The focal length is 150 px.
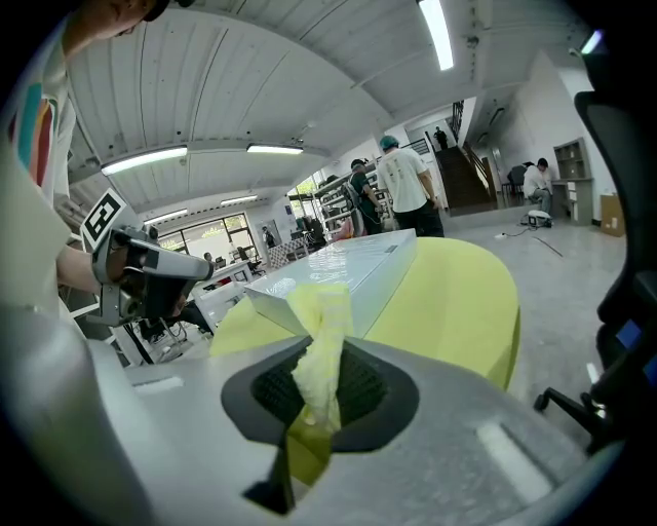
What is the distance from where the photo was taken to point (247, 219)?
514.9 cm

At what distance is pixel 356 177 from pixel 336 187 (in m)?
2.154

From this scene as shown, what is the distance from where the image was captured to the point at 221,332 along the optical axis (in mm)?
267

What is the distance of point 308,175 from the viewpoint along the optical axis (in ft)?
14.578

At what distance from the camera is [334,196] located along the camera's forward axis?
3969 millimetres

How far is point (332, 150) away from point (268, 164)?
1757 mm

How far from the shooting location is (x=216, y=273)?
1143 mm

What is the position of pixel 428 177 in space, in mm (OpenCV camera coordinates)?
(1034, -817, 1273)

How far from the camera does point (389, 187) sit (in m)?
1.501

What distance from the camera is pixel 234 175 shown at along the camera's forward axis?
10.670ft

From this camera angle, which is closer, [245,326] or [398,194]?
[245,326]

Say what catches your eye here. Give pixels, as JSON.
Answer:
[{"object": "cloth", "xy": [322, 344]}, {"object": "box", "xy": [349, 257]}]

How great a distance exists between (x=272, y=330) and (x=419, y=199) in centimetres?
167.3

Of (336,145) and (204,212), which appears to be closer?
(336,145)

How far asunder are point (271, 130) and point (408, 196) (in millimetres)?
2640

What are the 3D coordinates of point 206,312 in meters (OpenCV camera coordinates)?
(-0.957, 0.436, 1.046)

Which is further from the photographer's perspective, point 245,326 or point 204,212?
point 204,212

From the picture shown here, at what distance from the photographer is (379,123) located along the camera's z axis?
270.5cm
